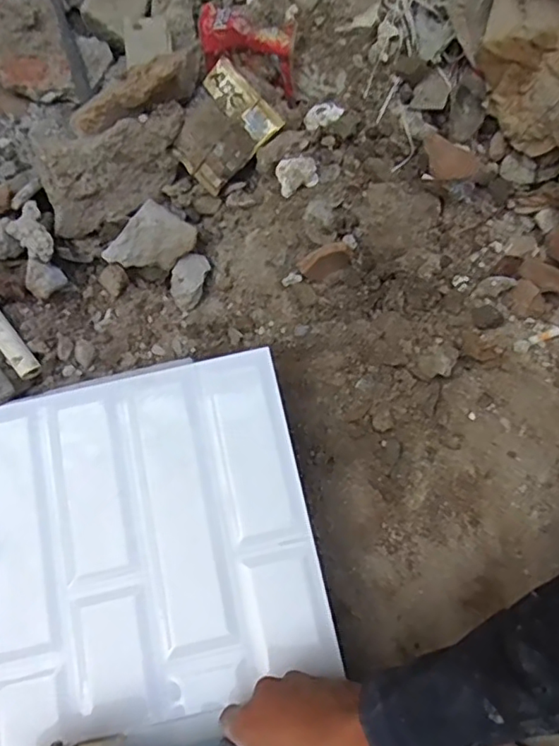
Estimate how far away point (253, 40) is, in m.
0.556
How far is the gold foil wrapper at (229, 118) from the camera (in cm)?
58.7
